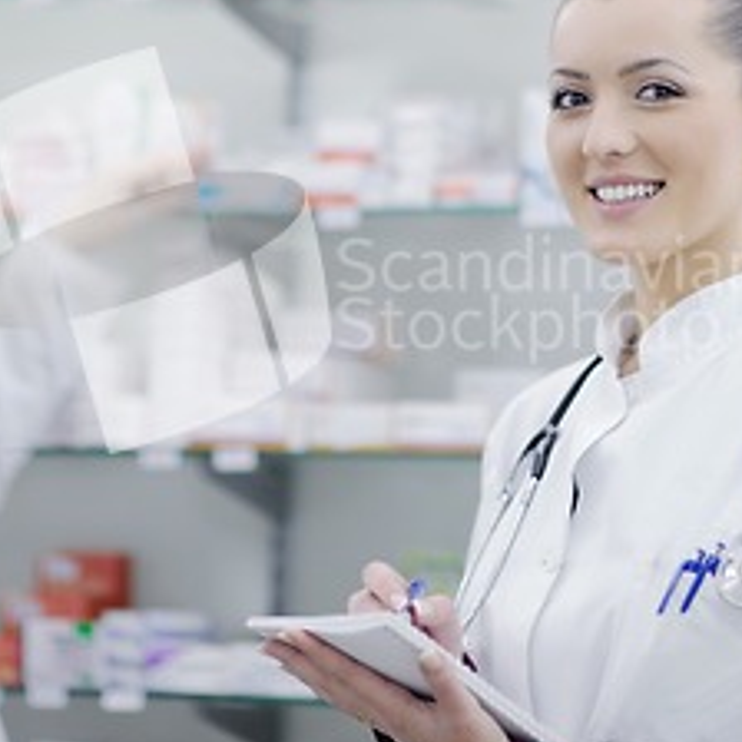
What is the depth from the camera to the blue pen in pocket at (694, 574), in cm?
214.8
